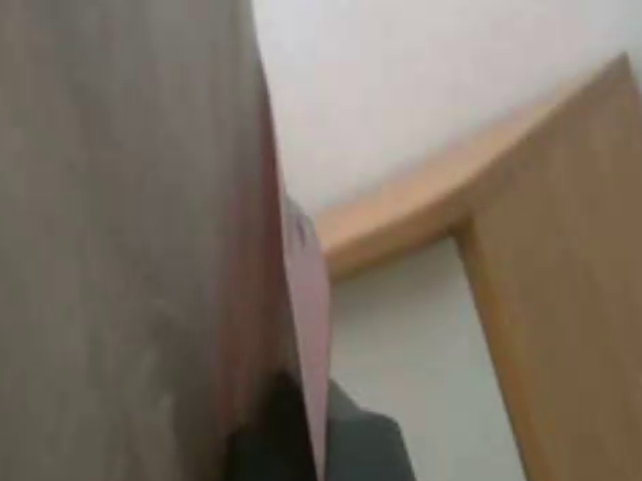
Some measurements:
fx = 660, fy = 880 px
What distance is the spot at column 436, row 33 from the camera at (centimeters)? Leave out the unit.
69.0

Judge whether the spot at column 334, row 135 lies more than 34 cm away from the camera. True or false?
true

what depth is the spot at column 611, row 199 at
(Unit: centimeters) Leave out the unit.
49.1

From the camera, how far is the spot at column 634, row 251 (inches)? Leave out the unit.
20.0

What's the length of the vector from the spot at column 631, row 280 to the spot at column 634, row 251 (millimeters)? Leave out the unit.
23

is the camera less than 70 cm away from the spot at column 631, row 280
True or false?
true

